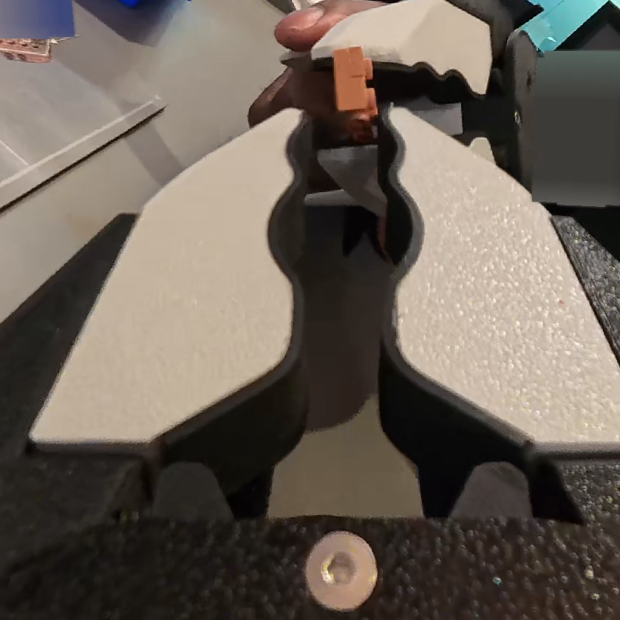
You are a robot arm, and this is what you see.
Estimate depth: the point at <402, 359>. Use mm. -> 74
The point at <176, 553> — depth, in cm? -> 5.7
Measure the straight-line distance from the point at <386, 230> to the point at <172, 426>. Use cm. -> 5.3
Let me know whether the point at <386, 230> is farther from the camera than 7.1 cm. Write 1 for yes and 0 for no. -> 1
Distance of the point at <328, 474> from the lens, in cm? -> 22.3
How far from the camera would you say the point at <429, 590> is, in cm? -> 5.4
